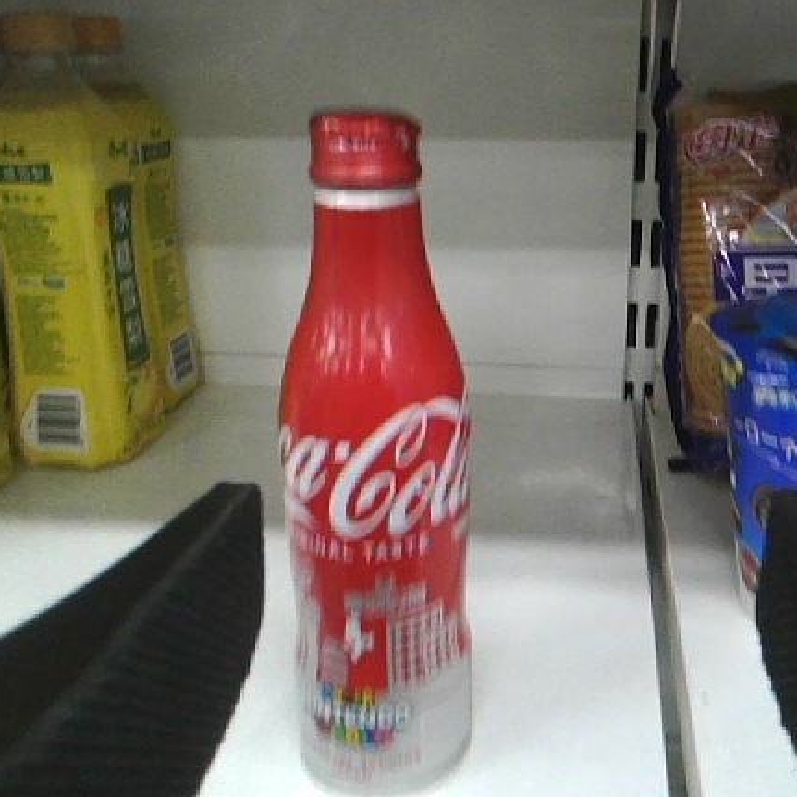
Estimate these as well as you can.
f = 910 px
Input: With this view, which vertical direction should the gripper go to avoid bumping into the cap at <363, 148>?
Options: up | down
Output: down
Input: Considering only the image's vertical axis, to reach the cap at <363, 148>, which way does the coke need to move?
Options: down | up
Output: up
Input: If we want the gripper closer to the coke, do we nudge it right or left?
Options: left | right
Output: left
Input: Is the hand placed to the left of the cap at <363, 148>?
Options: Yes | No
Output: No
